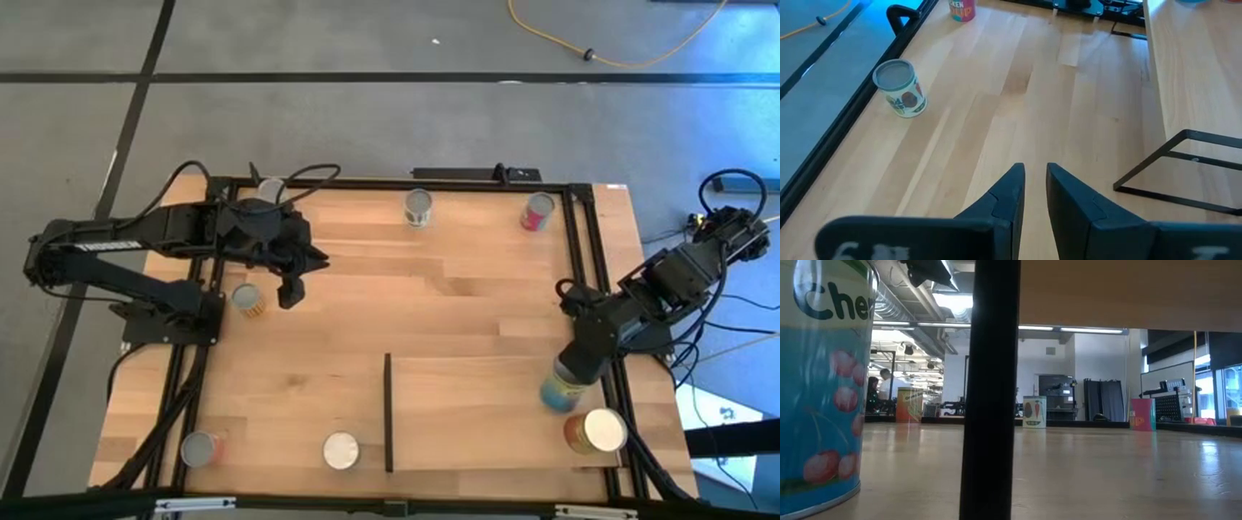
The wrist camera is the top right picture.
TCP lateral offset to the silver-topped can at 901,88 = left by 0.19 meters
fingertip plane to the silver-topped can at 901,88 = 0.28 meters
